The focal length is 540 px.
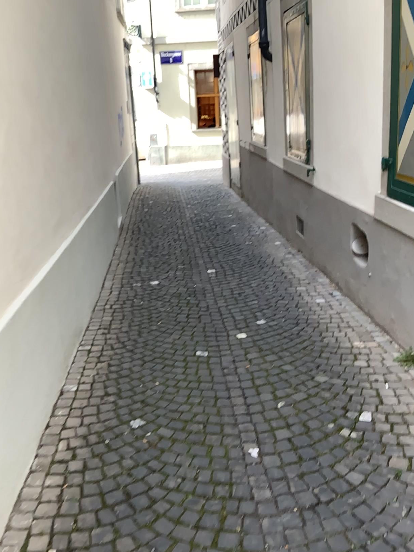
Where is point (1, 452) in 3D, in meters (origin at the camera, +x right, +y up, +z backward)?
(-0.78, -0.67, -2.08)

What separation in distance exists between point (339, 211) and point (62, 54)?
97.9 inches

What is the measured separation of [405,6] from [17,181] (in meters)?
2.22

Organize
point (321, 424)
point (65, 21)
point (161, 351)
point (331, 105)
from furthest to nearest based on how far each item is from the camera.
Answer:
point (331, 105) > point (65, 21) > point (161, 351) > point (321, 424)

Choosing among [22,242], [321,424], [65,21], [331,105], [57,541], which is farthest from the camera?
[331,105]

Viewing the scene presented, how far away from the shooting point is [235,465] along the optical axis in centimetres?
246

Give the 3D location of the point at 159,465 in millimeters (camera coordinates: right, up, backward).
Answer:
(-214, -847, -2460)

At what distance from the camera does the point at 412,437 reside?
2.54 meters

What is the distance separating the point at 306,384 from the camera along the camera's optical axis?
312 centimetres

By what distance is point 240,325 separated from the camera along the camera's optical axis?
4.04 meters

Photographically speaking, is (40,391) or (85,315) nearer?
(40,391)

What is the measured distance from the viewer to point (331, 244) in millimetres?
4810

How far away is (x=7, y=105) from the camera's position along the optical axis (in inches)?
93.9

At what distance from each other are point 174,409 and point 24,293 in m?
1.02

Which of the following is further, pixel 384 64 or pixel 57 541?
pixel 384 64

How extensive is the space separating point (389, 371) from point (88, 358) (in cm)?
185

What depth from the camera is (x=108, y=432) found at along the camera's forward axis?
271cm

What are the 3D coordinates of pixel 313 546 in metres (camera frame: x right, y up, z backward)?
(0.39, -0.98, -2.00)

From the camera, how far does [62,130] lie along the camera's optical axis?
365 cm

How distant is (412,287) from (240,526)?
1.79m

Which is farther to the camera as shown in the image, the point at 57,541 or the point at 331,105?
the point at 331,105

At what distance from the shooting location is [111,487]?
231cm

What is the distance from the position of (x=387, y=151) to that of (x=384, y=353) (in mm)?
1236
